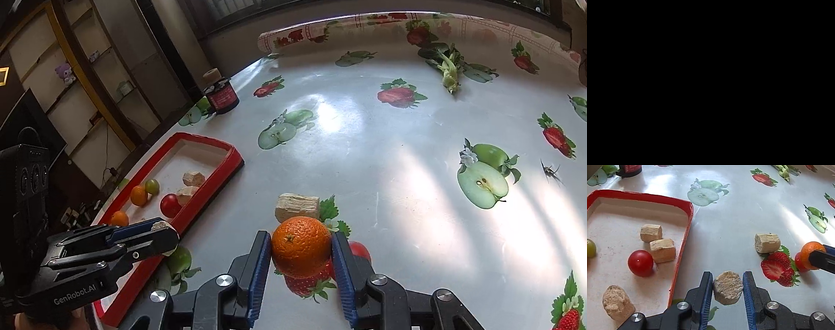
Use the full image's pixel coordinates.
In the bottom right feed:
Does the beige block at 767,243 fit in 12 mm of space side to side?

no

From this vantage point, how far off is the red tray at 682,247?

177 mm

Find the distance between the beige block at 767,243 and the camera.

216 mm

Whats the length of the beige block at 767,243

41 mm

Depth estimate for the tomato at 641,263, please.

154 mm

